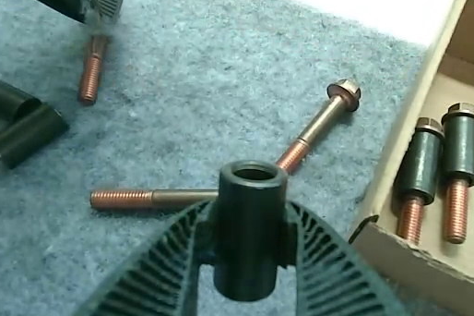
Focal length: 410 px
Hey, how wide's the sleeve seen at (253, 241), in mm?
About 22 millimetres, judging by the image.
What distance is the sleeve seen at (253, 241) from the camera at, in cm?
Approximately 11.6 centimetres.
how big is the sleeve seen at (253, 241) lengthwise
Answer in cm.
About 4.1 centimetres, I think.
